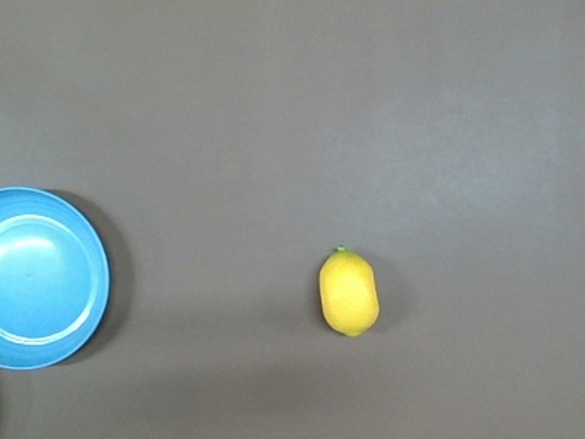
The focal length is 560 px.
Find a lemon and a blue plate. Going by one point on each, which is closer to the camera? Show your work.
Lemon: pixel (346, 276), depth ≈ 56.1 cm
Blue plate: pixel (18, 262), depth ≈ 62.3 cm
Depths: 56.1 < 62.3
Closer: lemon
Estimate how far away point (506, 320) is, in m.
0.613
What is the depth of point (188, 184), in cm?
61.9
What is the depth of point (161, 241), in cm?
62.4
